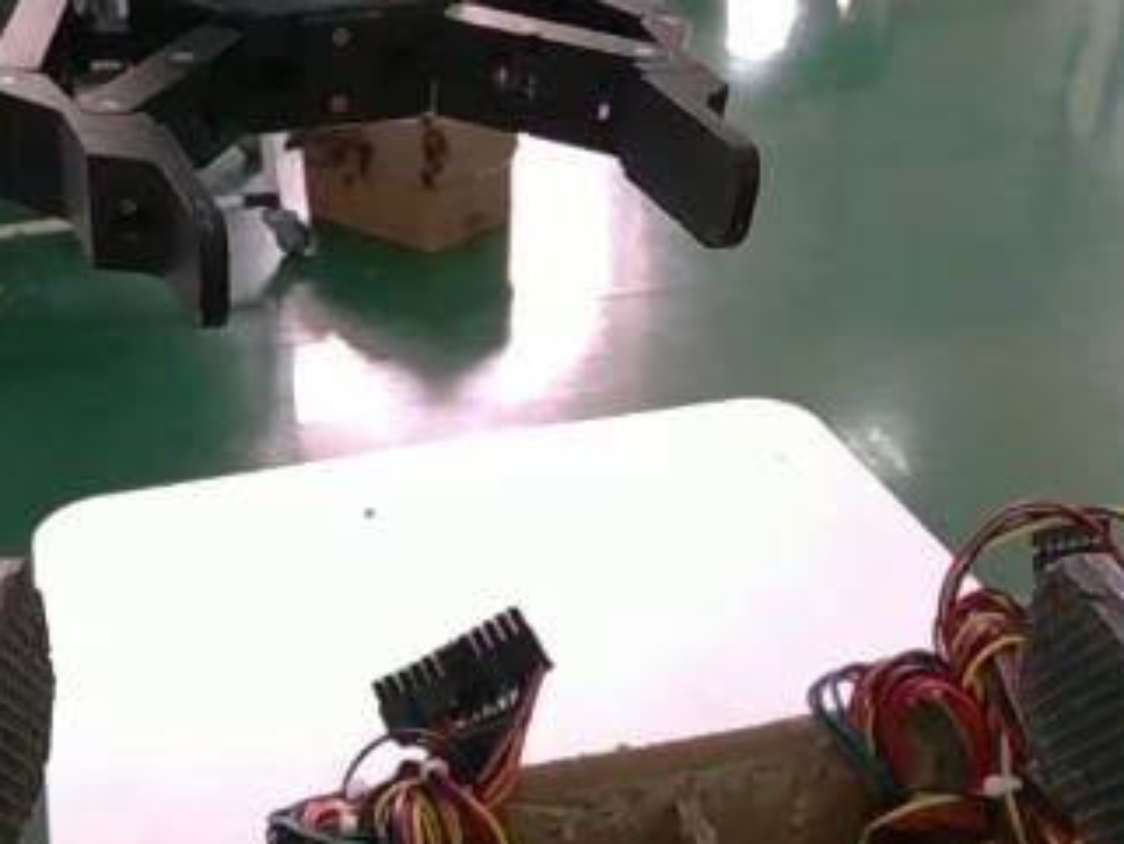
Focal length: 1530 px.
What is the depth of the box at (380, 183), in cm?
297.0
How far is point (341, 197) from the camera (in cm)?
292.6
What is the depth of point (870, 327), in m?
2.511
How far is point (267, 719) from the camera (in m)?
0.857
